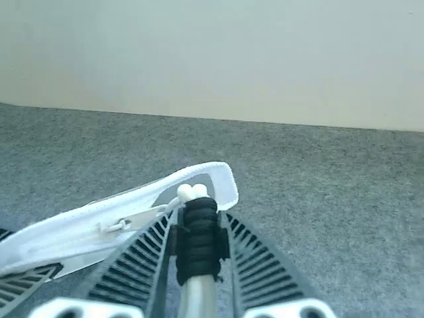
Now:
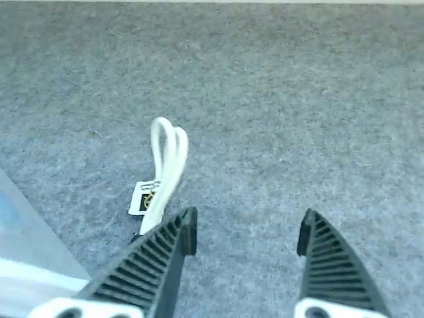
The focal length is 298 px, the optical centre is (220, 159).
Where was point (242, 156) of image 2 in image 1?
hidden
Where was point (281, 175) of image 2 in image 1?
hidden
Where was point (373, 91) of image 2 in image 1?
[368, 199]
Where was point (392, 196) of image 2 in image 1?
[388, 291]
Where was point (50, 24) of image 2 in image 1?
[104, 129]
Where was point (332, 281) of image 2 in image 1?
on the gripper
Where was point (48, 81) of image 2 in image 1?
[98, 174]
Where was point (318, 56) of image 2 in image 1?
[321, 167]
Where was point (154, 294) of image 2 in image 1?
on the gripper
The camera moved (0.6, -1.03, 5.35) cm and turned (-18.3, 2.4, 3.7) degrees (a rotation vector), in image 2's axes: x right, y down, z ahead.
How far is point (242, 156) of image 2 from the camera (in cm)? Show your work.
Match in image 1: hidden, so can't triangulate
Depth by eye: about 24.9 cm
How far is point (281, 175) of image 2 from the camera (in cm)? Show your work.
Match in image 1: hidden, so can't triangulate
Depth by eye: about 23.5 cm
